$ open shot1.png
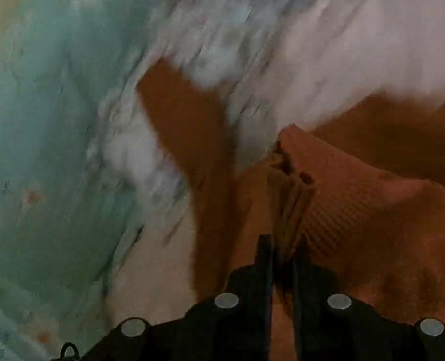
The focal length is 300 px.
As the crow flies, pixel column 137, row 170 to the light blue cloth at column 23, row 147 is 225 mm.
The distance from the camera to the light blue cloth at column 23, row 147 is 445 mm.
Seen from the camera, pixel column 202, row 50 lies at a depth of 437 mm.
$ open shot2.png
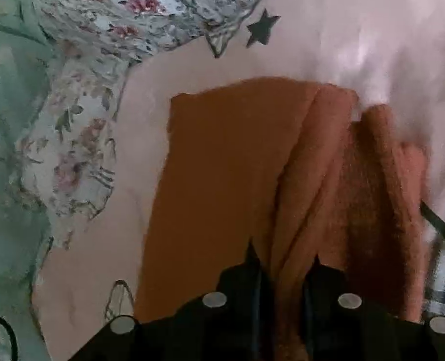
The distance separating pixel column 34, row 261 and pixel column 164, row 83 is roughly 633 mm.
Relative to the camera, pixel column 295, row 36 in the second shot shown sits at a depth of 216 mm.
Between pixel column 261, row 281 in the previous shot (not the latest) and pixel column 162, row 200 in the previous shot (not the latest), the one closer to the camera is pixel column 261, row 281 in the previous shot (not the latest).
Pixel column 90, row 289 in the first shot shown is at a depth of 583 mm.
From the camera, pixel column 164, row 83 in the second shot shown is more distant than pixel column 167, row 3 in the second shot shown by 74 mm.
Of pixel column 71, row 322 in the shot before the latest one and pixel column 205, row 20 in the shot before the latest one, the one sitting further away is pixel column 71, row 322 in the shot before the latest one.
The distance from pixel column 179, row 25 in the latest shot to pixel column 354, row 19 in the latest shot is 271 mm.
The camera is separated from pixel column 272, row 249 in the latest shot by 97 mm.
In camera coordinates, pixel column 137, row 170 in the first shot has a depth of 540 mm.
